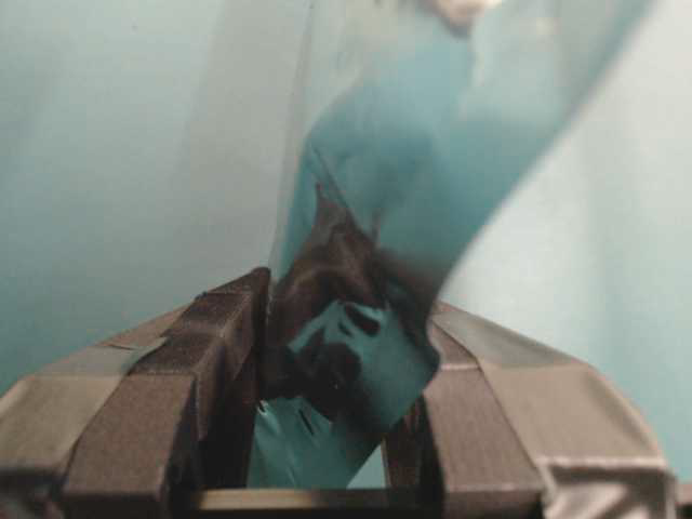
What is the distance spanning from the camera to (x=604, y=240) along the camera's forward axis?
0.215 meters

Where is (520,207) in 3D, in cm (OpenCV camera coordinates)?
(5.9, -1.5, 21.7)

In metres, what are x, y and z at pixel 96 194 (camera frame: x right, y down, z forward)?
(-0.069, -0.018, 0.199)

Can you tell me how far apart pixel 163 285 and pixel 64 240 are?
32 mm

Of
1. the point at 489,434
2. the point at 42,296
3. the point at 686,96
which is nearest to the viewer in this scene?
the point at 489,434

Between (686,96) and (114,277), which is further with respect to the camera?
(686,96)

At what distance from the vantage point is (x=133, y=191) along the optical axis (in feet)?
0.657

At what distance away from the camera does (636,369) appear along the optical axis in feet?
0.636

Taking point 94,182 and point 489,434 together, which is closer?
point 489,434

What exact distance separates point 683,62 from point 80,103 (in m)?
0.205

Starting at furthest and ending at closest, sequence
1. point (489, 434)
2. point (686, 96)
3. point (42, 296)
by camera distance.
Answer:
point (686, 96)
point (42, 296)
point (489, 434)

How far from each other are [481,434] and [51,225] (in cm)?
16.0

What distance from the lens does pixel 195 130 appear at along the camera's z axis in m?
0.208

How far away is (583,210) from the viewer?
8.66 inches

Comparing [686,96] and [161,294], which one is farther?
[686,96]

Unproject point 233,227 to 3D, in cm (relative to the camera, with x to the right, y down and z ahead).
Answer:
(-2.9, -0.8, 19.8)

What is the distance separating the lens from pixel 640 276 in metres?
0.210

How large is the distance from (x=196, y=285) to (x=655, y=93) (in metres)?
0.172

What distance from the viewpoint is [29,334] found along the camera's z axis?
0.177 metres

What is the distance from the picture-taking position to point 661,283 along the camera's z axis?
21.0 centimetres

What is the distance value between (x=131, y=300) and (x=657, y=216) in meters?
0.166

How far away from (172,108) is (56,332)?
0.075 meters

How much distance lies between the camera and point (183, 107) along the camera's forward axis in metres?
0.208
